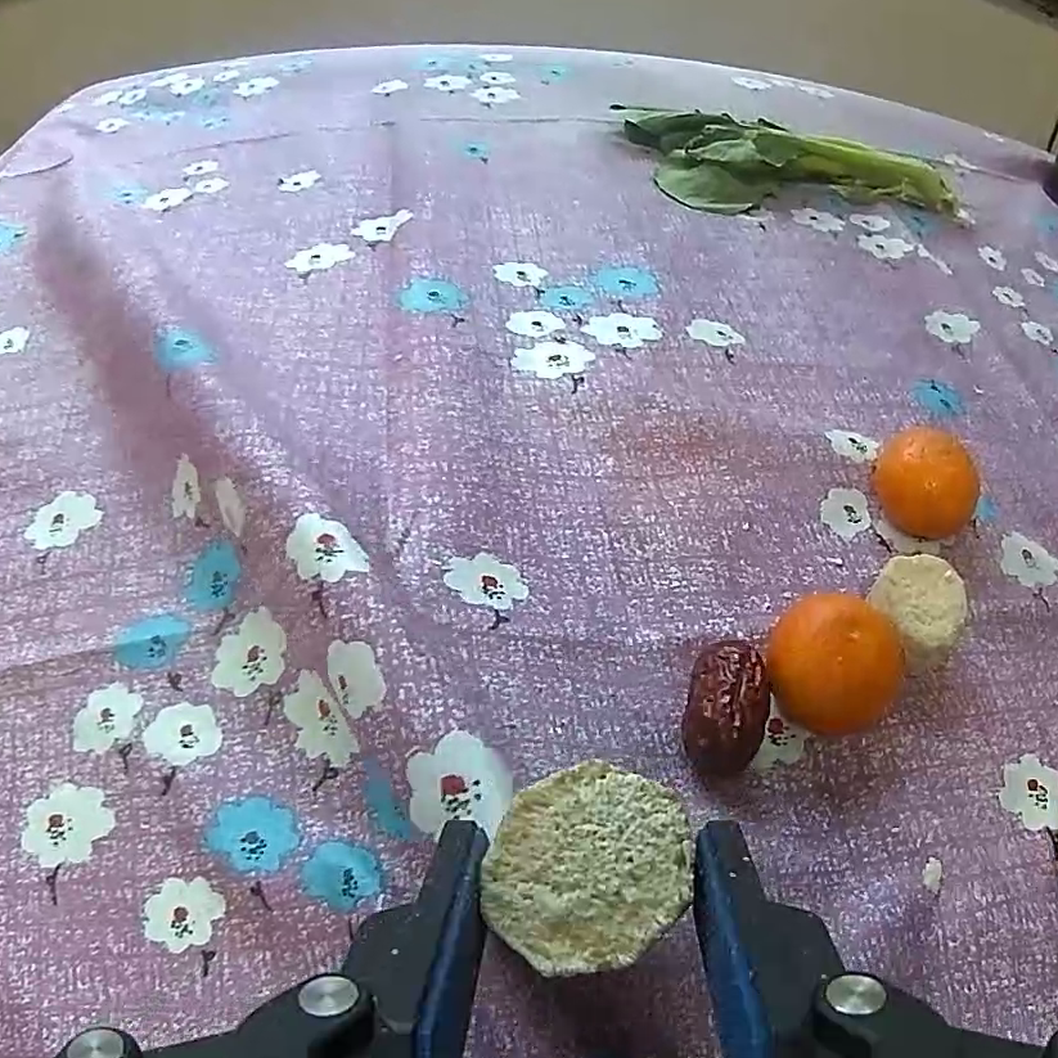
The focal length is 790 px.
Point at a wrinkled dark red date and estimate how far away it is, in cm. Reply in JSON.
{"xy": [726, 690], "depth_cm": 17.9}
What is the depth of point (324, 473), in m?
0.224
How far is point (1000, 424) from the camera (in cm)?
27.4
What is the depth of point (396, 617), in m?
0.181
